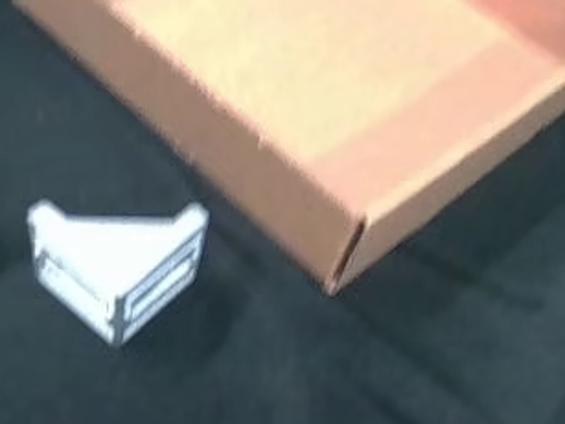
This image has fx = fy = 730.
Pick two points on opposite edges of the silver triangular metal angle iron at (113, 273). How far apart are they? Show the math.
Physical size ≈ 5.3 cm
Edge pixels: (36, 272), (194, 276)
Size in pixels = √((194 - 36)² + (276 - 272)²) = 158 px
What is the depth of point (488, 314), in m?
0.266
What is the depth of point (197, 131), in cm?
26.7
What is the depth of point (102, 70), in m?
0.296
